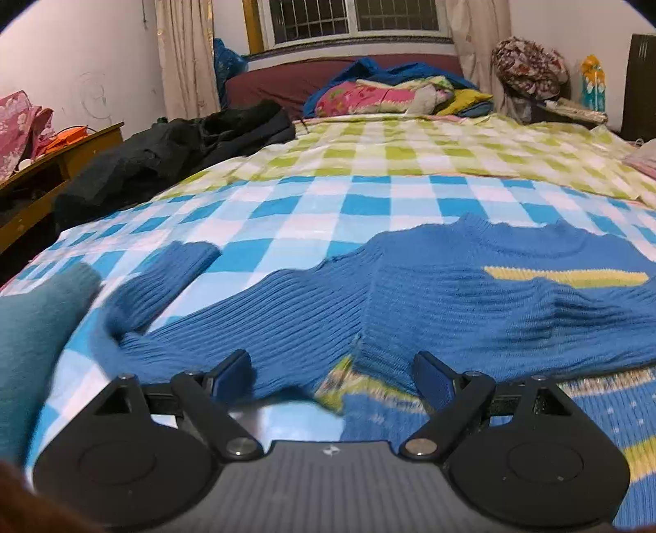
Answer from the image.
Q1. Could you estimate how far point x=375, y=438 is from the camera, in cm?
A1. Its depth is about 11.8 cm.

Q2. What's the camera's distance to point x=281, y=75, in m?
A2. Point x=281, y=75 sits about 1.661 m away.

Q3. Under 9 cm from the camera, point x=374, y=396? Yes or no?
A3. No

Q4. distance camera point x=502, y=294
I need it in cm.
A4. Close to 16.7 cm.

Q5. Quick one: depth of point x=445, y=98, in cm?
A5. Its depth is about 131.4 cm.

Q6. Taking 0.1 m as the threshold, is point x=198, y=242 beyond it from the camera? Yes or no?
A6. Yes

